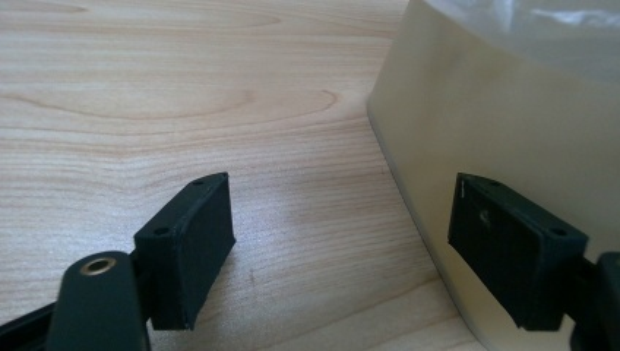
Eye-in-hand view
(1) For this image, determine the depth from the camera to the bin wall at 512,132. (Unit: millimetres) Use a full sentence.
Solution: From the lens, the bin wall at 512,132 is about 84 mm away.
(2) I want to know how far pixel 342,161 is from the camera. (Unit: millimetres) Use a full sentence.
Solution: The distance from the camera to pixel 342,161 comes out to 141 mm.
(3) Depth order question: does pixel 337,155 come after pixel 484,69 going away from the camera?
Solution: yes
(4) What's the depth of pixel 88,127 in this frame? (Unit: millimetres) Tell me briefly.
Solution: The distance from the camera to pixel 88,127 is 122 mm.
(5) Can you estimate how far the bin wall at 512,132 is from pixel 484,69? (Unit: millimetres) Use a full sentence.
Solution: The distance from pixel 484,69 to the bin wall at 512,132 is 19 mm.
